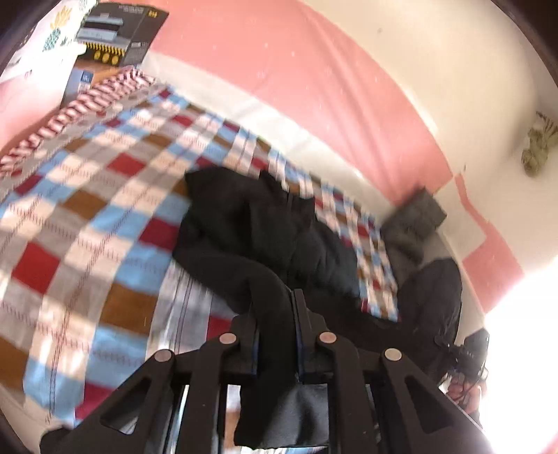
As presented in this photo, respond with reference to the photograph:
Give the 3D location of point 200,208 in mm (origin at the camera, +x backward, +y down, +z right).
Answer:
(-365, -56, -136)

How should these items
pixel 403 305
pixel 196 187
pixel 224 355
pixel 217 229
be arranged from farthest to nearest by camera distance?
pixel 403 305
pixel 196 187
pixel 217 229
pixel 224 355

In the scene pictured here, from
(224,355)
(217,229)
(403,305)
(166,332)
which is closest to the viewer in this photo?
(224,355)

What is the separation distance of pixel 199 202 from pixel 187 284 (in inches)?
5.91

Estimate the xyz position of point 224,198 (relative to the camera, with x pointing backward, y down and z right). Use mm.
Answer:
(-405, -81, -100)

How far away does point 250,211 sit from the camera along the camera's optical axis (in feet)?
1.349

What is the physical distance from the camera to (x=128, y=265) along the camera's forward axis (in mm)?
255

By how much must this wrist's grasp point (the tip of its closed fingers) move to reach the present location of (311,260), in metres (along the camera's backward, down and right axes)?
(-0.322, 0.009, 0.077)

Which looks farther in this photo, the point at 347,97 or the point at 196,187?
the point at 347,97

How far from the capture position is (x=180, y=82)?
60.9cm

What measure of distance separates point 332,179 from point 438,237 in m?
0.887

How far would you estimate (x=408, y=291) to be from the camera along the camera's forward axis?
835 millimetres

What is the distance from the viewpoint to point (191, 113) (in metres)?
0.604

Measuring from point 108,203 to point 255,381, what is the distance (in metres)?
0.366

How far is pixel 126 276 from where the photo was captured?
24.4 cm

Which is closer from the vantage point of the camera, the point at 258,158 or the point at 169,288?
the point at 169,288

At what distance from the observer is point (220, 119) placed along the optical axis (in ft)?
2.313

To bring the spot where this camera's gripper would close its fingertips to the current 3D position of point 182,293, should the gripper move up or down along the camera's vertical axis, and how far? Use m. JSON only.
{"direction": "down", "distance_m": 0.047}

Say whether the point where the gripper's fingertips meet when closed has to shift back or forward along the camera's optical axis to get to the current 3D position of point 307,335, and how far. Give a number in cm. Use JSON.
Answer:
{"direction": "back", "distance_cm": 4.7}

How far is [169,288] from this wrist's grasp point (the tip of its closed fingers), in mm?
226

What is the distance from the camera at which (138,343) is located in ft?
0.663

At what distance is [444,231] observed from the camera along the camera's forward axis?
1.172 metres

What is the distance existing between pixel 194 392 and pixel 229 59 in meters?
0.903

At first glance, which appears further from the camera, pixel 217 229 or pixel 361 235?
pixel 361 235

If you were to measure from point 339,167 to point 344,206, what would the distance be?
0.192 m

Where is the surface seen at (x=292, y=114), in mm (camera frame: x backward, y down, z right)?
(-760, -509, 68)
